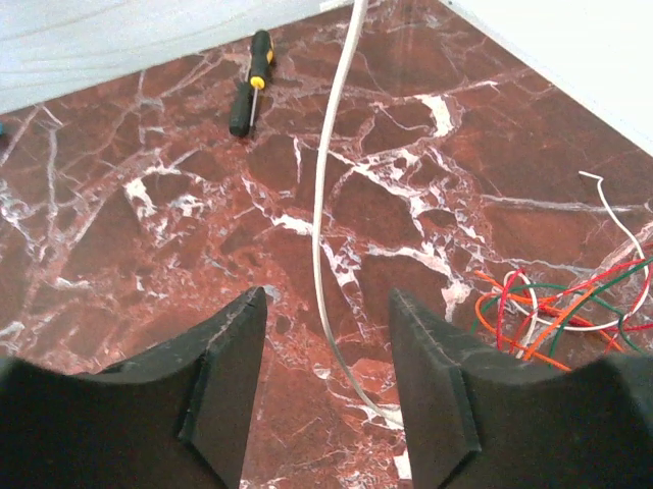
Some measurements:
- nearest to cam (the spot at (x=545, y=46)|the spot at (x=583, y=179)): spot at (x=583, y=179)
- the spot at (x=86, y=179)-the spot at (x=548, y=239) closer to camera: spot at (x=548, y=239)
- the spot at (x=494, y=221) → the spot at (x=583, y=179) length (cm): 8.9
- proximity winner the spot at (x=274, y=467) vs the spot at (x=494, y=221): spot at (x=274, y=467)
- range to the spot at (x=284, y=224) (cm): 32.4
